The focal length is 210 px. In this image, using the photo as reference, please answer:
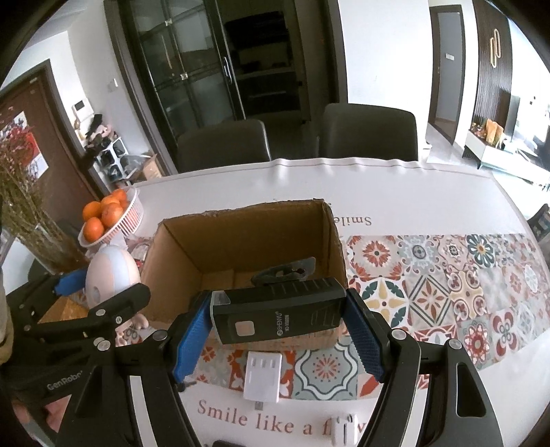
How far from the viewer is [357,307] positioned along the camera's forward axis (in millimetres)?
94

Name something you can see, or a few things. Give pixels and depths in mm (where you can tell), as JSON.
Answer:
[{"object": "white plug", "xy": [339, 430]}, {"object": "lamp", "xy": [112, 275], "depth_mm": 116}, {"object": "white charger", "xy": [263, 377], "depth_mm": 243}, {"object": "black rectangular flashlight", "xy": [278, 313], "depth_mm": 102}]

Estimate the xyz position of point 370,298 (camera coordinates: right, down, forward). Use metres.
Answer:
(0.147, 0.099, 0.306)

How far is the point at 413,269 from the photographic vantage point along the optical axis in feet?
1.055

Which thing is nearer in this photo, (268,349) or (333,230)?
(333,230)

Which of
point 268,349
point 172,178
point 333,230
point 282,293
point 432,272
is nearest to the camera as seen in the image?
point 282,293

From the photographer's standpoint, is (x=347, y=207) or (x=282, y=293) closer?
(x=282, y=293)

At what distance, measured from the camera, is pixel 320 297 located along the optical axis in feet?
0.341

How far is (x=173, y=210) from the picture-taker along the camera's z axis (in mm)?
548

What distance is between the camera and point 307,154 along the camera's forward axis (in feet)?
5.559

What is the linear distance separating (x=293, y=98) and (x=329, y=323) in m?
3.226

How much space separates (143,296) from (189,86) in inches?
64.90

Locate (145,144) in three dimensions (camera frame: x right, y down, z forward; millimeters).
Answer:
(-1143, -799, 1441)

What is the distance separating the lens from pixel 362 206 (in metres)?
0.439

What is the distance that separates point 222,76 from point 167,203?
113.3 cm

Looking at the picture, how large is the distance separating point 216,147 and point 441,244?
2.316 ft

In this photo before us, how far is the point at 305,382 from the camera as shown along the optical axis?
24.3 cm

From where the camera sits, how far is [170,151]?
1607 millimetres
